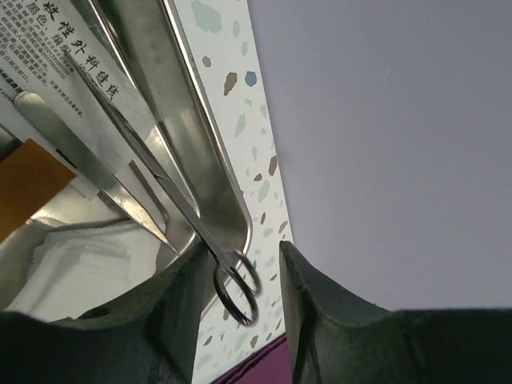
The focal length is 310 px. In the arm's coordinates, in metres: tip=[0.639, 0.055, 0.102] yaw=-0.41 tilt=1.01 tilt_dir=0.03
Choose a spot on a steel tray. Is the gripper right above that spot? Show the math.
Steel tray: pixel (200, 136)
Going straight down, the gripper lands at: (139, 200)
Error right in the picture ≈ 0.026 m
Error up in the picture ≈ 0.038 m
Picture right, in the arm's axes = (cos(yaw), sin(yaw)) = (cos(-0.41), sin(-0.41)) = (0.917, -0.399)
Picture up, in the arm's axes = (-sin(yaw), cos(yaw)) = (0.399, 0.917)
Move = error right · picture right + error up · picture up = 0.026 · (0.917, -0.399) + 0.038 · (0.399, 0.917) = (0.039, 0.024) m
New position = tip + move = (0.639, 0.055) + (0.039, 0.024) = (0.678, 0.079) m
Length of the move = √(0.039² + 0.024²) = 0.046 m
Lined up (within 0.02 m)? 0.046 ≥ 0.02, so no
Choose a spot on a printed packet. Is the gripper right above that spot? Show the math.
Printed packet: pixel (71, 39)
Going straight down, the gripper lands at: (139, 200)
Error right in the picture ≈ -0.020 m
Error up in the picture ≈ 0.087 m
Picture right, in the arm's axes = (cos(yaw), sin(yaw)) = (cos(-0.41), sin(-0.41)) = (0.917, -0.399)
Picture up, in the arm's axes = (-sin(yaw), cos(yaw)) = (0.399, 0.917)
Move = error right · picture right + error up · picture up = -0.020 · (0.917, -0.399) + 0.087 · (0.399, 0.917) = (0.016, 0.088) m
New position = tip + move = (0.639, 0.055) + (0.016, 0.088) = (0.655, 0.143) m
Length of the move = √(0.016² + 0.088²) = 0.089 m
Lined up (within 0.02 m)? 0.089 ≥ 0.02, so no
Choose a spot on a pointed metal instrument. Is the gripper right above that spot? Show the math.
Pointed metal instrument: pixel (105, 168)
Going straight down, the gripper lands at: (139, 200)
Error right in the picture ≈ -0.018 m
Error up in the picture ≈ 0.027 m
Picture right, in the arm's axes = (cos(yaw), sin(yaw)) = (cos(-0.41), sin(-0.41)) = (0.917, -0.399)
Picture up, in the arm's axes = (-sin(yaw), cos(yaw)) = (0.399, 0.917)
Move = error right · picture right + error up · picture up = -0.018 · (0.917, -0.399) + 0.027 · (0.399, 0.917) = (-0.006, 0.032) m
New position = tip + move = (0.639, 0.055) + (-0.006, 0.032) = (0.633, 0.087) m
Length of the move = √((-0.006)² + 0.032²) = 0.033 m
Lined up (within 0.02 m)? 0.033 ≥ 0.02, so no
